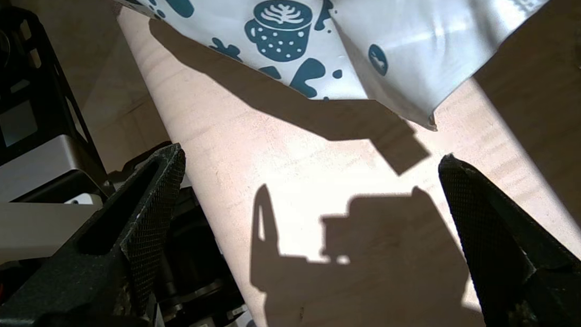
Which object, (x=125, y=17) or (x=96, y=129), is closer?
(x=125, y=17)

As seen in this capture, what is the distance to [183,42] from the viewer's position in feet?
0.881

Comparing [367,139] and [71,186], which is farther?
[71,186]

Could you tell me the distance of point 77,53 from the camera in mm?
1239

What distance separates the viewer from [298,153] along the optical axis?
0.237 meters

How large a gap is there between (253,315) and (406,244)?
0.113 meters

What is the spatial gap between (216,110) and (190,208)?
0.623 meters

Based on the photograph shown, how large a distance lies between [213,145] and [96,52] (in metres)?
1.218

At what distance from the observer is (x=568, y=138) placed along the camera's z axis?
206 mm

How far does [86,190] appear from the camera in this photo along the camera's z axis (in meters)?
0.437

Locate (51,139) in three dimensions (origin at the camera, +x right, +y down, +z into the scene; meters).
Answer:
(-0.312, -0.031, 0.439)

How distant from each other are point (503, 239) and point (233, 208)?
18.3cm

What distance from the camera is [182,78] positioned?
264 mm

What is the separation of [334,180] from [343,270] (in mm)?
58

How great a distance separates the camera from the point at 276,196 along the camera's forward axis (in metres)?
0.235

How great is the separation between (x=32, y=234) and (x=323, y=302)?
0.924 feet

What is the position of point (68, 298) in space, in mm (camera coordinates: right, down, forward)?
(-41, 25, 61)

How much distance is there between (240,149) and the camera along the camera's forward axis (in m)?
0.245

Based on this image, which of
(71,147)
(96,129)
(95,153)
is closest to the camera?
(71,147)

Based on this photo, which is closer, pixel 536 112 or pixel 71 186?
pixel 536 112

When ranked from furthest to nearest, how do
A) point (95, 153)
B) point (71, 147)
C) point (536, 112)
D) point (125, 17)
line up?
point (95, 153)
point (71, 147)
point (125, 17)
point (536, 112)

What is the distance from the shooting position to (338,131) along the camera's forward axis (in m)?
0.234

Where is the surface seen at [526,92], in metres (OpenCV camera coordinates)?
(0.146, -0.044, 0.215)
